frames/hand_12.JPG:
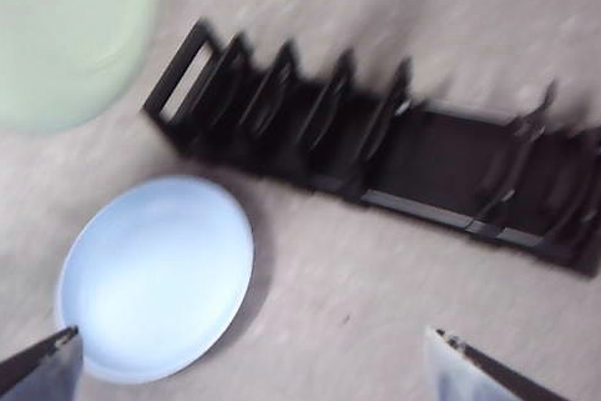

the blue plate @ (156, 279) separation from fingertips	417 millimeters
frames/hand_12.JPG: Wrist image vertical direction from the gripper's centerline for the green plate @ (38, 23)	up
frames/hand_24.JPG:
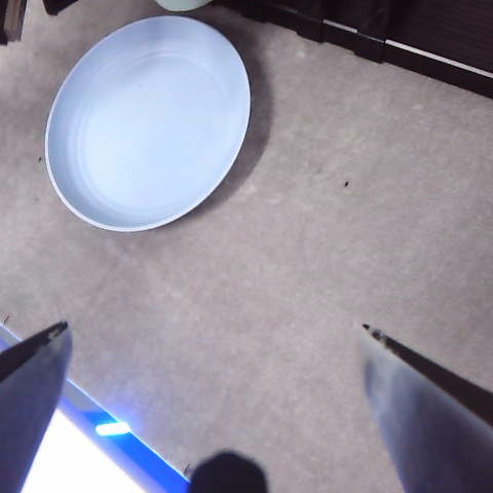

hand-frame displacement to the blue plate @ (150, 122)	left: 65 millimeters, up: 23 millimeters, forward: 324 millimeters
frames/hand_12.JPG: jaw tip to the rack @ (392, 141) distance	406 millimeters
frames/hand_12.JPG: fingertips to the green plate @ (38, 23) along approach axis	231 millimeters
